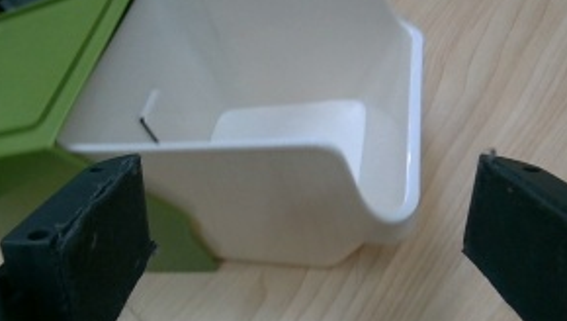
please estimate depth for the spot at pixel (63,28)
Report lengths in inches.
10 inches, roughly.
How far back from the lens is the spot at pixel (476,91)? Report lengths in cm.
About 28 centimetres.
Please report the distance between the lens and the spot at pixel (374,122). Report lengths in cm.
About 29 centimetres from the camera.
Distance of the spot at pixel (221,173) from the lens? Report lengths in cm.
19 centimetres.
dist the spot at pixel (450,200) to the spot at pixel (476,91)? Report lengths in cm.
8 centimetres
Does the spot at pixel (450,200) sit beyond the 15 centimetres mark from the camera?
Yep.
